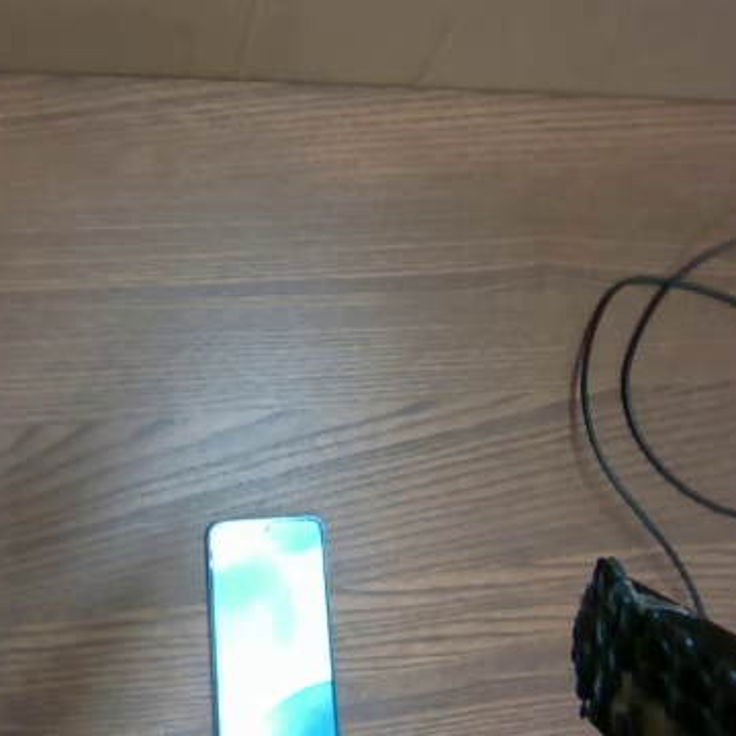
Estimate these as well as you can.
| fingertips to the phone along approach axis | 24.3 cm |
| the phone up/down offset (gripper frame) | 24.9 cm down |
